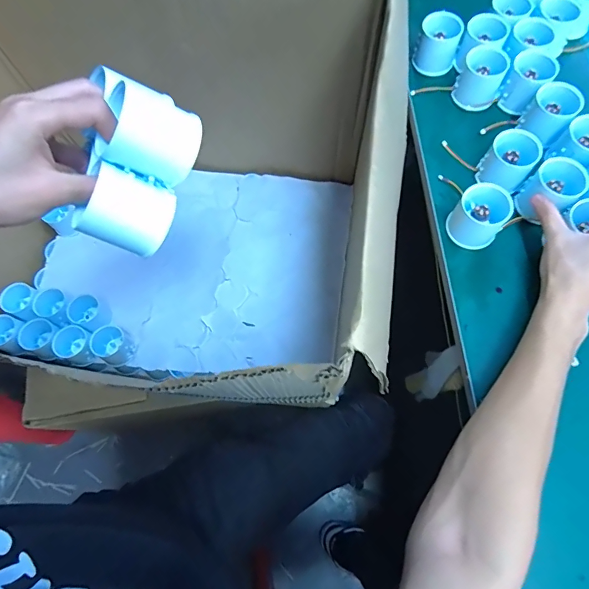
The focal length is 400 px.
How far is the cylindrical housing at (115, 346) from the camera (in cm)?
64.3
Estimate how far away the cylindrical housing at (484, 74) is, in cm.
50.9
